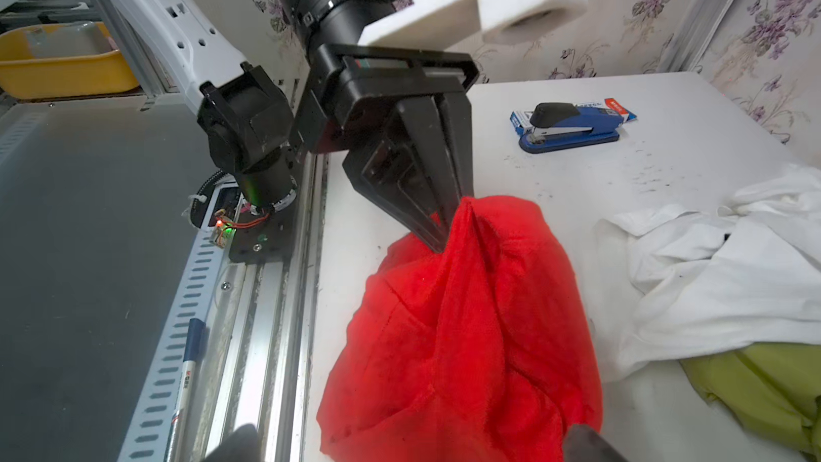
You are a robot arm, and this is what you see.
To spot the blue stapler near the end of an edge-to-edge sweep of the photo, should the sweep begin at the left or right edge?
left

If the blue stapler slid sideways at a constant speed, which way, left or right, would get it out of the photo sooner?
right

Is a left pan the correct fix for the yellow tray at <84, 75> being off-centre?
yes

